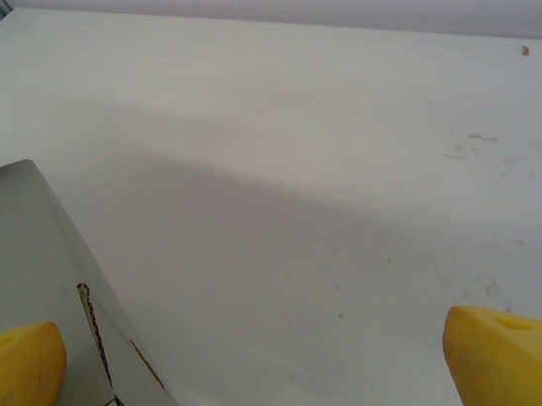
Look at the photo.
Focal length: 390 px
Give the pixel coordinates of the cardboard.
[23, 266]

